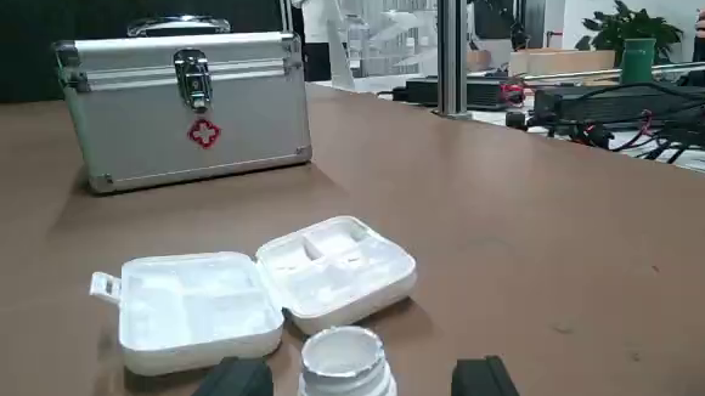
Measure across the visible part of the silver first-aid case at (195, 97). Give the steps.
True size ≈ 24.3 cm
Endpoints: (72, 117), (304, 81)
Size in pixels = √((304 − 72)² + (117 − 81)²) = 235 px
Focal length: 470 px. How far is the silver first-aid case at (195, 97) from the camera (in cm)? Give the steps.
Depth = focal length × true size / size in pixels = 470 × 24.3 / 235 = 48.6 cm
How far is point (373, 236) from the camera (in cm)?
30.7
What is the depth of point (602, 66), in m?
1.350
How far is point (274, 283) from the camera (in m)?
0.276
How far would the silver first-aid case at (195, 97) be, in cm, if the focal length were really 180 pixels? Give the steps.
Depth = focal length × true size / size in pixels = 180 × 24.3 / 235 = 18.6 cm
